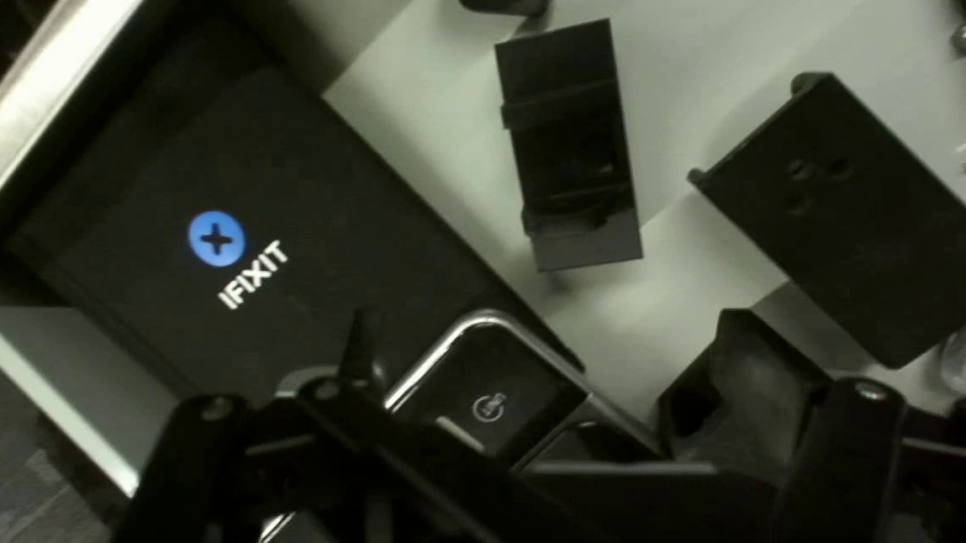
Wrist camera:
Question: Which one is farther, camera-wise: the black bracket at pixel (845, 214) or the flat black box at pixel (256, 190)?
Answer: flat black box

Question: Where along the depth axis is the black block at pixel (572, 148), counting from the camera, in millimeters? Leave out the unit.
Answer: 193

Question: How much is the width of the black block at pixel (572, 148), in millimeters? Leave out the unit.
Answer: 34

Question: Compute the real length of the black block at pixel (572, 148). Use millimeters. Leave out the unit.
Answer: 75

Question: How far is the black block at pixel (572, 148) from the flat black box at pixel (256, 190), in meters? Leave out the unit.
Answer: 0.110

